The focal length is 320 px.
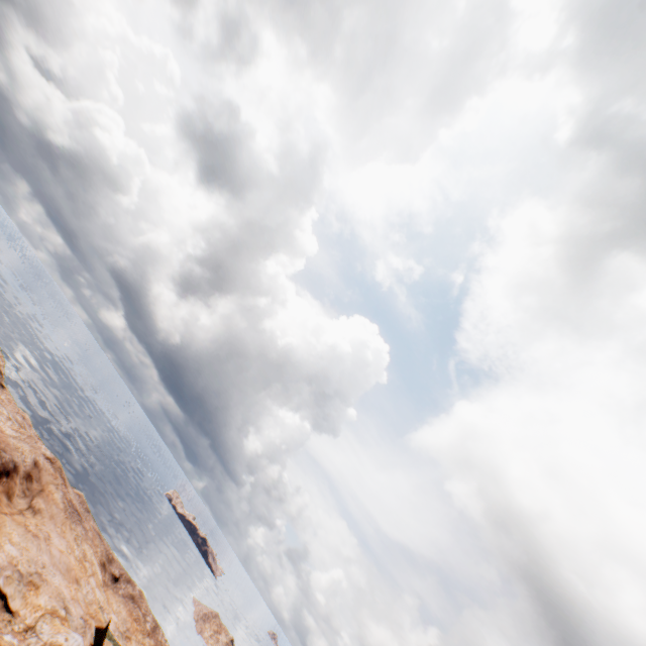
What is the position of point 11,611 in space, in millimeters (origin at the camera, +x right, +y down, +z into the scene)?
(-17941, 16603, 18609)

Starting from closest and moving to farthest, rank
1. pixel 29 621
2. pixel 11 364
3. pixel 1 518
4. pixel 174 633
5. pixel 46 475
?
pixel 29 621, pixel 1 518, pixel 46 475, pixel 174 633, pixel 11 364

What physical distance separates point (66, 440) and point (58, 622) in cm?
7129

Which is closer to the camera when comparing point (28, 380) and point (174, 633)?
point (174, 633)

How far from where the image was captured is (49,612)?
20609 millimetres

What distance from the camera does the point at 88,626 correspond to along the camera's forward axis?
959 inches

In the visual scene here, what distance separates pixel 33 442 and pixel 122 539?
62252 millimetres

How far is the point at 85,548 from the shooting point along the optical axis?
30.3 m

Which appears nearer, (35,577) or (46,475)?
(35,577)

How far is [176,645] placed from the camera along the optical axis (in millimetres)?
65562

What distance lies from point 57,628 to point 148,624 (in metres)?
26.6

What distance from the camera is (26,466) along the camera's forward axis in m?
25.3

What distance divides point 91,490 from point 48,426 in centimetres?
1708

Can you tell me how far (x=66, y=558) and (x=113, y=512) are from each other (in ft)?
215

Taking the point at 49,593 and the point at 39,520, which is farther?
the point at 39,520

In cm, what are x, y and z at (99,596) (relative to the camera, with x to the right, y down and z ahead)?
(-1958, 2391, 2828)

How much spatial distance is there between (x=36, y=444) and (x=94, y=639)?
16.3 metres

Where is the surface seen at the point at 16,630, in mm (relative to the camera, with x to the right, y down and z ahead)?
(-17102, 17158, 18031)

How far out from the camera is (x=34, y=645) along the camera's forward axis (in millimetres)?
17938

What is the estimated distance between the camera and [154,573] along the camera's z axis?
3105 inches

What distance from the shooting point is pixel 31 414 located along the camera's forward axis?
220 ft

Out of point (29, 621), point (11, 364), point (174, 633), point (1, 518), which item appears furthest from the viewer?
point (11, 364)

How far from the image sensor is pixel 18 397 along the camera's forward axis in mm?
66062
